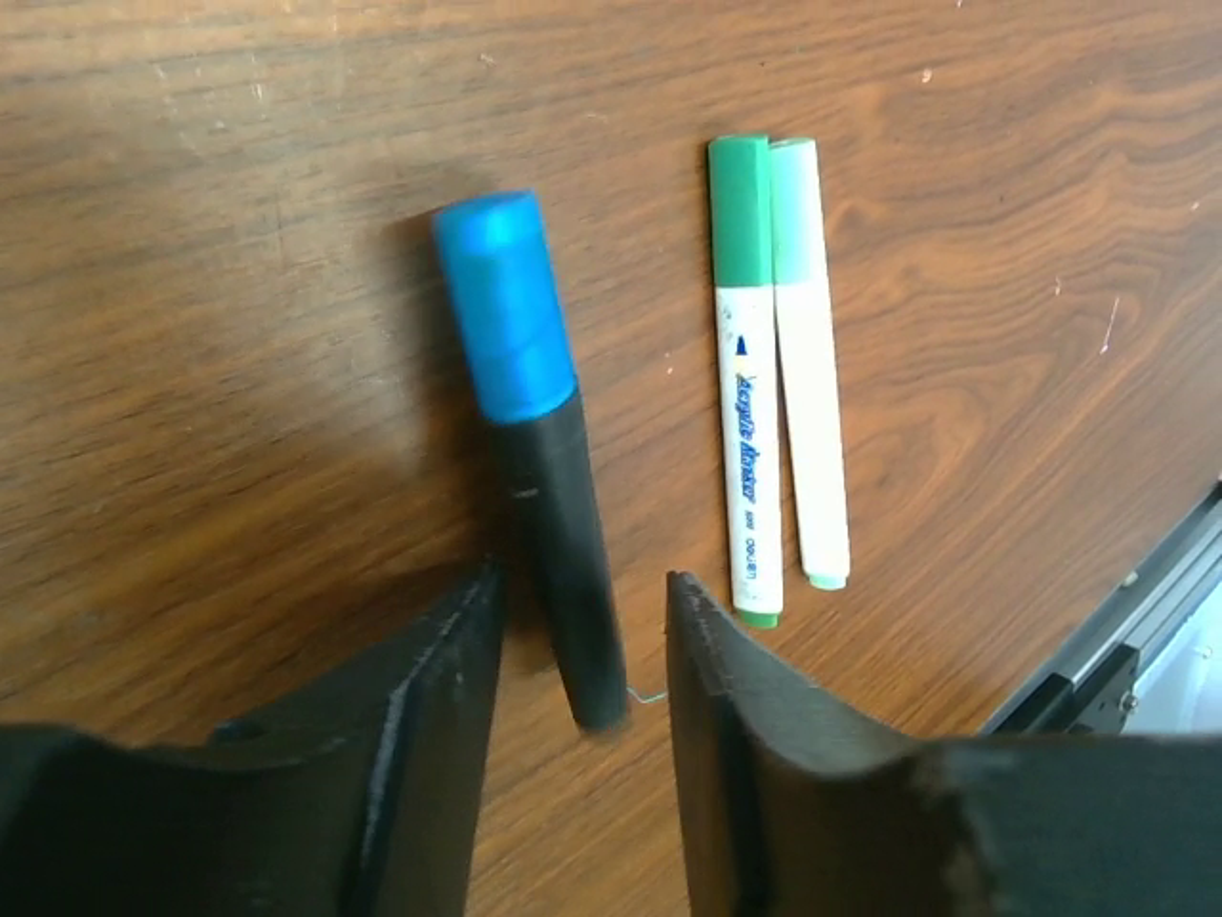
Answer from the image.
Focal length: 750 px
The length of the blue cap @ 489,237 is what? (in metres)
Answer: 0.03 meters
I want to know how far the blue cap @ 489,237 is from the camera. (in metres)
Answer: 0.10 meters
